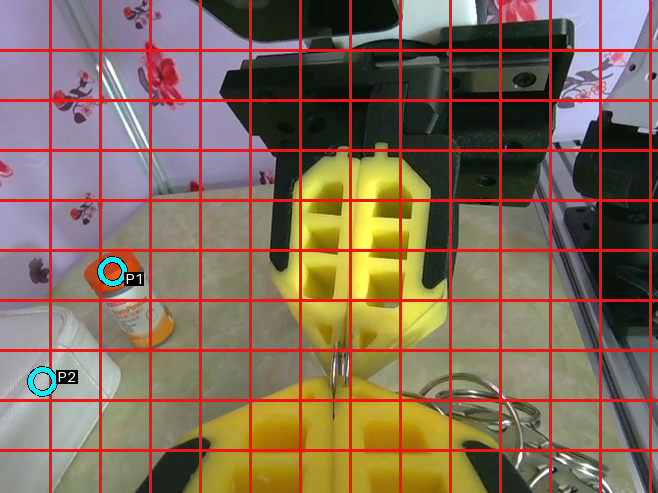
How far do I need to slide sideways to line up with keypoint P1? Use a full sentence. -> For the fingers to line up with keypoint P1, the hand should shift 224 millimeters to the left.
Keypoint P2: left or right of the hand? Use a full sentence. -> From the hand's current position, keypoint P2 is to the left.
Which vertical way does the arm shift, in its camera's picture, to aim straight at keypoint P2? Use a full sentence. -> In the wrist camera image, pointing straight at keypoint P2 requires the gripper to move down.
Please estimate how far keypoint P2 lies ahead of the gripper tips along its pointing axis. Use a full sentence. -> The axial distance from the jaws to keypoint P2 is 163 millimeters.
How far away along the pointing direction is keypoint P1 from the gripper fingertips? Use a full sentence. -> The forward distance from the fingertips along the gripper's axis to keypoint P1 is 267 millimeters.
